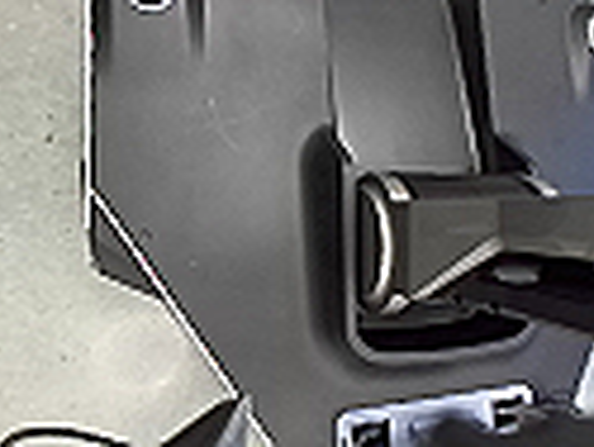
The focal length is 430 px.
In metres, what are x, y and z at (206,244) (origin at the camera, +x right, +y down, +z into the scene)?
(-0.081, 0.019, 0.391)

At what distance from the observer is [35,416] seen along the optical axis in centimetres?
64.8

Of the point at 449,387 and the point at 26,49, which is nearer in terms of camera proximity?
the point at 449,387

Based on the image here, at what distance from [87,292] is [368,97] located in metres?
0.513

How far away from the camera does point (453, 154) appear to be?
0.502 m

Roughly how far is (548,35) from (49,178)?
0.714 m

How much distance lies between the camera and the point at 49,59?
653mm

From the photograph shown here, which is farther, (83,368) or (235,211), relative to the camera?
(83,368)

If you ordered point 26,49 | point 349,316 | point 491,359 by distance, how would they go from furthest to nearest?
point 26,49
point 491,359
point 349,316

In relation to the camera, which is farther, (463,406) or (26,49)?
(26,49)

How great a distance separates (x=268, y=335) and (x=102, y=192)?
0.630 feet

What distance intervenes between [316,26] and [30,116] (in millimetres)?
469

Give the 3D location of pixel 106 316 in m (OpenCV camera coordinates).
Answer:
(-0.298, 0.146, 0.685)

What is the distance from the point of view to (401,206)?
338mm

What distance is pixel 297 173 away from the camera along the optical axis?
414 millimetres

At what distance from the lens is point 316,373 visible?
0.396 metres

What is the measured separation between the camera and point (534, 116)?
50.3cm

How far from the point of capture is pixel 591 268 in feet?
0.903

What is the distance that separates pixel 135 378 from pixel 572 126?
717 millimetres

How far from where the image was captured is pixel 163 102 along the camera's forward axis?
397 millimetres

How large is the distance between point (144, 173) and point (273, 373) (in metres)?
0.212

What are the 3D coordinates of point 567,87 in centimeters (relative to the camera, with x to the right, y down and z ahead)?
(33.2, -16.6, 51.9)

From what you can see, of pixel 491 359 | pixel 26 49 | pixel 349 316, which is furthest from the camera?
pixel 26 49
